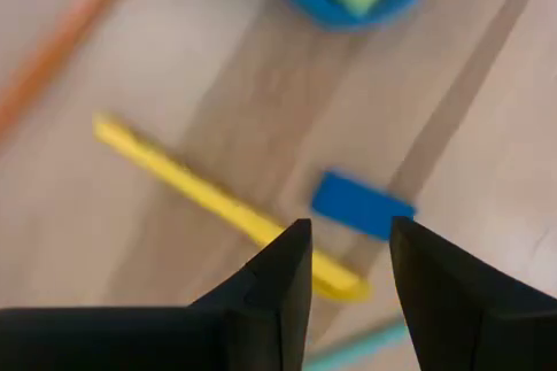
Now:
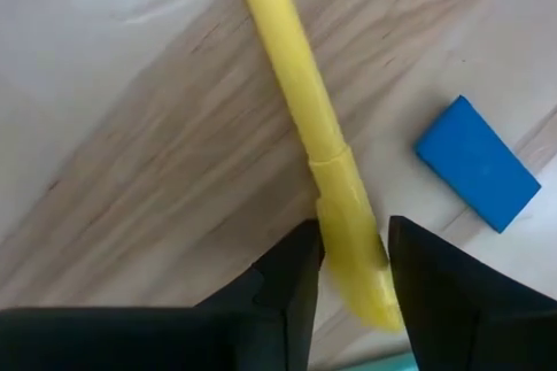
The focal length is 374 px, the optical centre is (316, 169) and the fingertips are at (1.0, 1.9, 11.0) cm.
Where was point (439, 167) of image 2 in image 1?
[330, 214]
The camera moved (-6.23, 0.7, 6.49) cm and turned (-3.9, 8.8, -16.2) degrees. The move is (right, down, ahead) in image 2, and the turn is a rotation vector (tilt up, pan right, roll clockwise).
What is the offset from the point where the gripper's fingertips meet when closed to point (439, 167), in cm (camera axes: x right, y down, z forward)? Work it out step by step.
Match in image 1: (330, 214)
Lens distortion: small
Corrected for the turn = (330, 214) rotated by (3.9, -8.8, 16.2) degrees = (264, 183)
Shift in x = 264 - 439 = -175 px
Pixels from centre = 264 - 316 = -52 px
Depth = (focal length · move right - pixels from centre · move ahead) / shift = (374 · (-6.23) - (-52) · 6.49) / (-175) = (-2330.02 - (-337.48)) / (-175) = -1992.54 / (-175) = 11.4 cm
Right of the camera = (x - centre x) · depth / focal length = (439 - 316) · 11.4 / 374 = 3.7 cm
Down from the camera = (y - centre y) · depth / focal length = (167 - 169) · 11.4 / 374 = -0.1 cm
From the fingertips = (right, down, depth) - fingertips = (3.7, -0.1, 11.4) - (1.0, 1.9, 11.0) = (2.7, -2.0, 0.4) cm
Between the fingers? maybe
